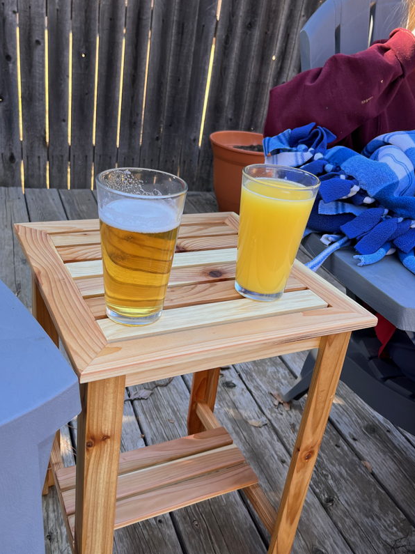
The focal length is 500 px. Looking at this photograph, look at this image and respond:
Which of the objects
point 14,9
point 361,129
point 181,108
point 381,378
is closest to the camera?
point 381,378

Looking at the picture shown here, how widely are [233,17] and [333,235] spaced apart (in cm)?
217

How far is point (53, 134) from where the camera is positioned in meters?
2.63

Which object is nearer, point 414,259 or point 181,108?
point 414,259

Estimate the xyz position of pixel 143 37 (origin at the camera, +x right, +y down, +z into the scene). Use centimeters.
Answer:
(-33, -122, 255)

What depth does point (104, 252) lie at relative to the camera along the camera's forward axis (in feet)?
2.02

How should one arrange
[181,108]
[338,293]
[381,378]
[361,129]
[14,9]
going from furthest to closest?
[181,108] > [14,9] > [361,129] > [381,378] > [338,293]

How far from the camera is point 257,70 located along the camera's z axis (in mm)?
2810

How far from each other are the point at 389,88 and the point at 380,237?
1.58 ft

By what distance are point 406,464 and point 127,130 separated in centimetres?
213

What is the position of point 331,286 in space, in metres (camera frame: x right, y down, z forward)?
(0.21, 0.02, 0.83)

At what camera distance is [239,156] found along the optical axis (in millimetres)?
2472

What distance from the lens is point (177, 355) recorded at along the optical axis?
1.98ft

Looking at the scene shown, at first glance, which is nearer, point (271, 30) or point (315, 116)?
point (315, 116)

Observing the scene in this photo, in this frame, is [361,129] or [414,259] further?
[361,129]

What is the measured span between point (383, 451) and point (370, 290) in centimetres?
86

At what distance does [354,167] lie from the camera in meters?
0.90

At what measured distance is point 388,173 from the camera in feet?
2.94

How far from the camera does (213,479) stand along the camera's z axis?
3.35 feet

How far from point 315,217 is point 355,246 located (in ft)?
0.32

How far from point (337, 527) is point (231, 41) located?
7.86ft

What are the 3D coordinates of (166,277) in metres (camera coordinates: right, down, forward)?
(-0.05, 0.00, 0.63)

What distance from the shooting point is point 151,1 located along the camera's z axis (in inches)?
97.8
